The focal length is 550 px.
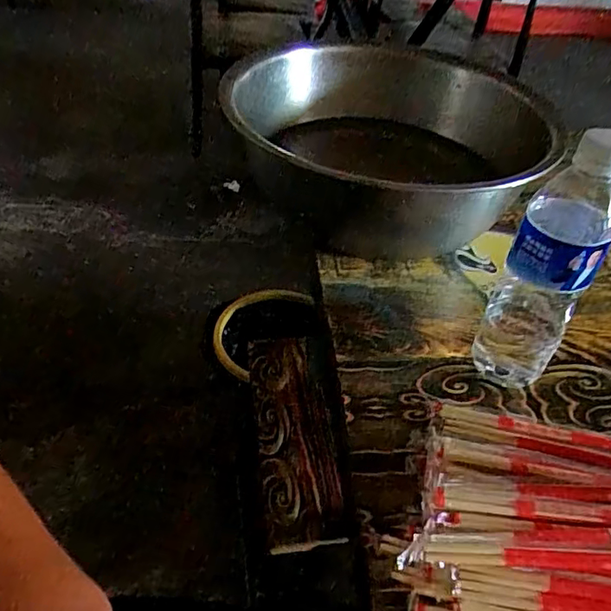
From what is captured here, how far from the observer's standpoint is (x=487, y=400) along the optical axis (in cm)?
48.2

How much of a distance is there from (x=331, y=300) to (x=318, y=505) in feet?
0.970

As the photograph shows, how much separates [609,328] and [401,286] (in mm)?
212

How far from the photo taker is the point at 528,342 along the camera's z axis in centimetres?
48.9

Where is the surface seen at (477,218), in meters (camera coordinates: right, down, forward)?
(0.174, -0.088, 0.558)

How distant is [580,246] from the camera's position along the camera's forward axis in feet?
1.266

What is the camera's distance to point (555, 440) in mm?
446

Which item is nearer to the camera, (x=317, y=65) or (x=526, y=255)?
(x=526, y=255)

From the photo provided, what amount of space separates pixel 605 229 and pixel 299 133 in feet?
1.621

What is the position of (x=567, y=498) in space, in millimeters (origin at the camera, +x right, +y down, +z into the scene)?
(182, 134, 382)

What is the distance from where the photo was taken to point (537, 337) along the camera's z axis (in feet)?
1.591

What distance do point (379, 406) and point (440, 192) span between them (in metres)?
0.204

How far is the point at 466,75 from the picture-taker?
67.8 centimetres

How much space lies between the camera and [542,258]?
15.92 inches

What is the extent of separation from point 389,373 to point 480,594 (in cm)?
19.9

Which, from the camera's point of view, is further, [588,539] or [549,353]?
[549,353]

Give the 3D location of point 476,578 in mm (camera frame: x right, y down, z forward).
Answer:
(108, 173, 349)

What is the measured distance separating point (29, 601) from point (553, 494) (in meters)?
0.330

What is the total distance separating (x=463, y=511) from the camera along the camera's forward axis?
1.210 ft

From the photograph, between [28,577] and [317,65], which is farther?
[317,65]

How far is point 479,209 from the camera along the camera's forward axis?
54.1 cm

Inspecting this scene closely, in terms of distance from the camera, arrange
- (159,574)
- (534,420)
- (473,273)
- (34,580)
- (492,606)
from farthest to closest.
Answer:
(159,574), (473,273), (534,420), (492,606), (34,580)

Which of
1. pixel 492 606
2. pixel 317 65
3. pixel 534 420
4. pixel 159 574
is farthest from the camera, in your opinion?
pixel 159 574
